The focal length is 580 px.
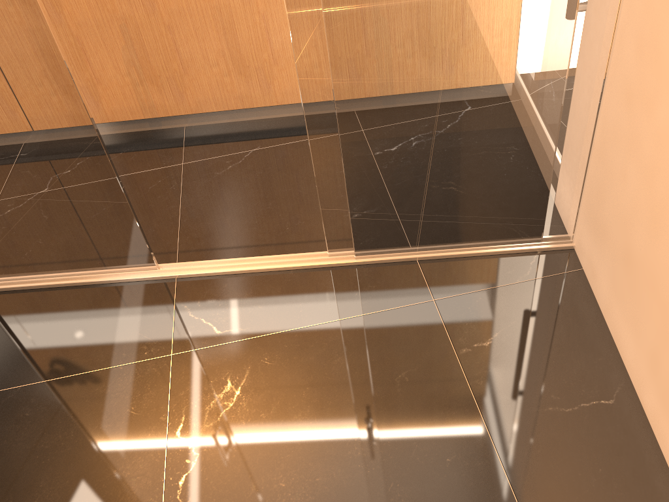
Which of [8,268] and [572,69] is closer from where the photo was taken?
[572,69]

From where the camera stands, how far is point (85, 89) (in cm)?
325

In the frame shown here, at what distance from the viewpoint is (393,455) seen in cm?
175

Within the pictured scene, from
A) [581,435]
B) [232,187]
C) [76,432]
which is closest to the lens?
[581,435]

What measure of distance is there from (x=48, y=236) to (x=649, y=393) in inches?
88.9

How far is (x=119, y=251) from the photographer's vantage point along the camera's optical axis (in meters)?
2.42

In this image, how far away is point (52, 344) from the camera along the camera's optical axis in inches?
89.1

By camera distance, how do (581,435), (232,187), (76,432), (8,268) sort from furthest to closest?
(232,187), (8,268), (76,432), (581,435)

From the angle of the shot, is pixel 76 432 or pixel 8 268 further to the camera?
pixel 8 268

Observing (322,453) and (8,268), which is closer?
(322,453)

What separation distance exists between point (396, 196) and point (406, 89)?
43cm

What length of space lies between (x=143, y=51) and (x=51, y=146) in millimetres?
1225

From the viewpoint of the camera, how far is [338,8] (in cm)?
171

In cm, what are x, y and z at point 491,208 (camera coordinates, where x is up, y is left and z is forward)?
(16, -60, 219)

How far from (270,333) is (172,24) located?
5.89ft

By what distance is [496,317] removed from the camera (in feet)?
6.87

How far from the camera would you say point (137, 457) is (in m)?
1.85

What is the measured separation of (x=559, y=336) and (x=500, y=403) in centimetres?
35

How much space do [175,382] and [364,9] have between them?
4.56ft

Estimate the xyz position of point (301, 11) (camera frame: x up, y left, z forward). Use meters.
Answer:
(0.72, 0.10, 1.75)

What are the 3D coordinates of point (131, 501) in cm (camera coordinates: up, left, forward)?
(-75, 61, 174)

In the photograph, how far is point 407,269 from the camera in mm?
2332

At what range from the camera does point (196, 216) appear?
9.09ft
